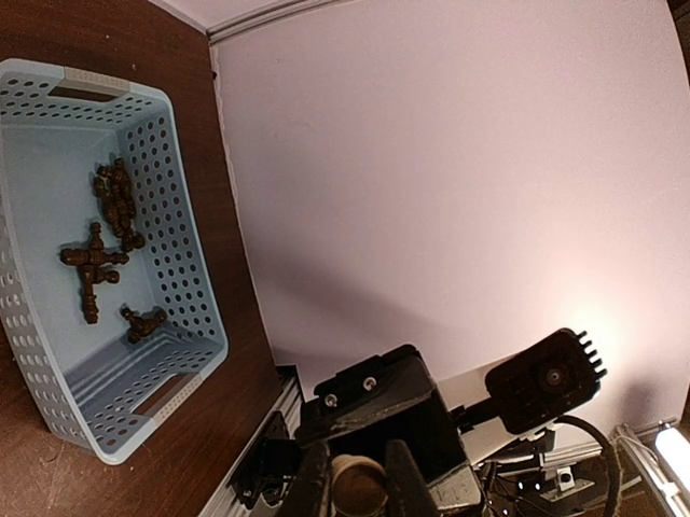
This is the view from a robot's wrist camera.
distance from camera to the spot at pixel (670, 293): 56.6 cm
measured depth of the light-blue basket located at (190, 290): 37.0 cm
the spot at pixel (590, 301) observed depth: 60.3 cm
